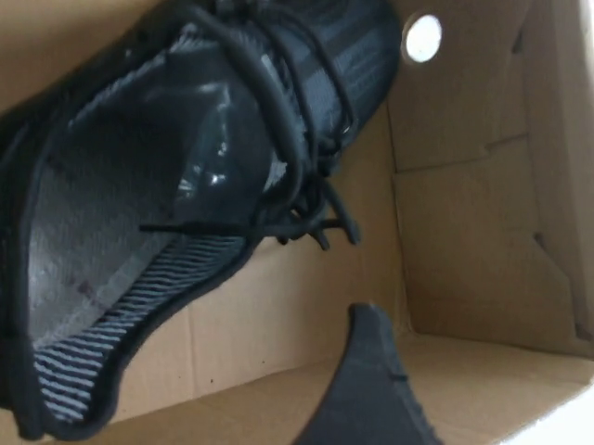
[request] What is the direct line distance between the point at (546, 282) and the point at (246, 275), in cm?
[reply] 14.6 centimeters
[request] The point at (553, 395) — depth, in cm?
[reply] 22.3 centimeters
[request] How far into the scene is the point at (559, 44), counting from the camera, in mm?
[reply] 259 millimeters
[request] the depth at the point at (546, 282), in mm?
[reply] 274 millimeters
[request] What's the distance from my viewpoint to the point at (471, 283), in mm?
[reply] 309 millimeters
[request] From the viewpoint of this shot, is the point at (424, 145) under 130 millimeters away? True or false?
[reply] false
